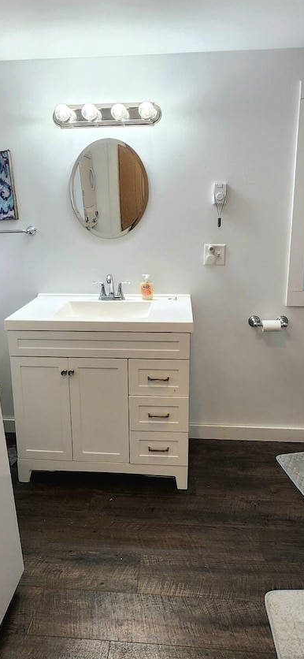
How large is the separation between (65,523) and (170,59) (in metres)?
2.48

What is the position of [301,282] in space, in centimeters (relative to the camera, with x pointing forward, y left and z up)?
(252, -88, 29)

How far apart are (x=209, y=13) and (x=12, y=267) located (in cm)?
173

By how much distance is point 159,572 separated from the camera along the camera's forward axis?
182 cm

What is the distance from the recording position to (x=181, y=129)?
2.34 meters

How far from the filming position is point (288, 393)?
273 centimetres

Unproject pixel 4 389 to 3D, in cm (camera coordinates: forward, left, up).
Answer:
(286, 100, -40)

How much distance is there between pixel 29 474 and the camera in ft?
7.87

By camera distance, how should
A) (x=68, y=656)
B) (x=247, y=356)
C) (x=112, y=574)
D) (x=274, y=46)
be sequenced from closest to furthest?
(x=68, y=656)
(x=112, y=574)
(x=274, y=46)
(x=247, y=356)

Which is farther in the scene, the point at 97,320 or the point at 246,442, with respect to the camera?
the point at 246,442

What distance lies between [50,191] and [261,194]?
124 cm

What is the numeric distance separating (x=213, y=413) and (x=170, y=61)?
2109mm

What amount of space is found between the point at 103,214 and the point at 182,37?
3.27ft

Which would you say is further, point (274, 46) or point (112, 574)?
point (274, 46)

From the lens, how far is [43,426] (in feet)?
7.52

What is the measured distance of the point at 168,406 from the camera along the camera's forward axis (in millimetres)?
2192

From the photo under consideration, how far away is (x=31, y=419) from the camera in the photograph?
2.28 metres

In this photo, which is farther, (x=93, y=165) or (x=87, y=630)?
(x=93, y=165)

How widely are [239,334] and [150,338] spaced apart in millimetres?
776

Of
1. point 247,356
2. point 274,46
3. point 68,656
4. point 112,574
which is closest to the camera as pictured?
point 68,656

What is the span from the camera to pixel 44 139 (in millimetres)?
2394

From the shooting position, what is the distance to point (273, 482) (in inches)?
94.6

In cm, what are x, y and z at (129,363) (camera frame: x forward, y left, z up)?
(215, 12, -16)
